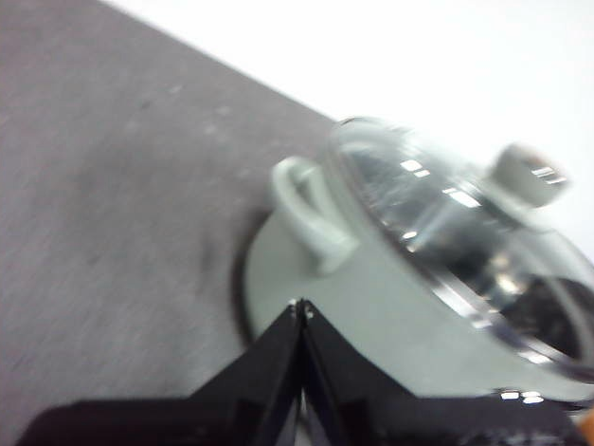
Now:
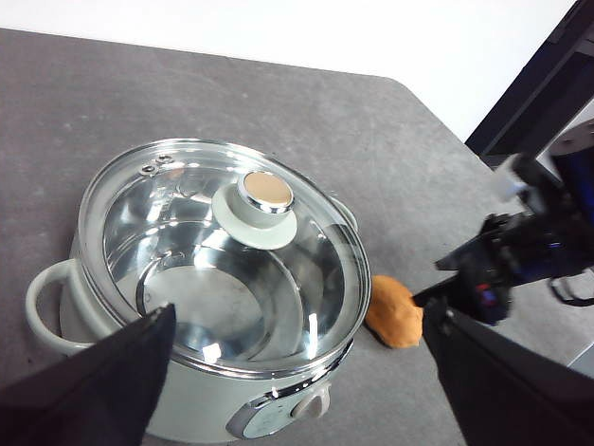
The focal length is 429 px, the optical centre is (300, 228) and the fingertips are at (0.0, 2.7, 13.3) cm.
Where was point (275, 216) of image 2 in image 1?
[546, 187]
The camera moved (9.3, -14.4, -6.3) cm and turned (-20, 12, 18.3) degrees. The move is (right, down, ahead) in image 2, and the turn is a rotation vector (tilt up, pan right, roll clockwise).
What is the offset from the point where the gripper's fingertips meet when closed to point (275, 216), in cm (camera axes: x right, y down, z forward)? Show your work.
Match in image 1: (546, 187)
Lens distortion: small
Corrected for the turn = (546, 187) rotated by (20, -12, -18.3) degrees = (412, -30)
Parallax in y = -30 - 216 = -246 px
Pixels from centre = -30 - 228 = -258 px
Depth = (focal length · move down - pixels from centre · move ahead) / parallax = (429 · (-14.4) - (-258) · (-6.3)) / (-246) = (-6177.6 - 1625.4) / (-246) = -7803 / (-246) = 31.7 cm
Right of the camera = (x - centre x) · depth / focal length = (275 - 300) · 31.7 / 429 = -1.8 cm
Down from the camera = (y - centre y) · depth / focal length = (216 - 228) · 31.7 / 429 = -0.9 cm
From the fingertips = (right, down, depth) - fingertips = (-1.8, -0.9, 31.7) - (0.0, 2.7, 13.3) = (-1.8, -3.6, 18.4) cm
Between the fingers? no
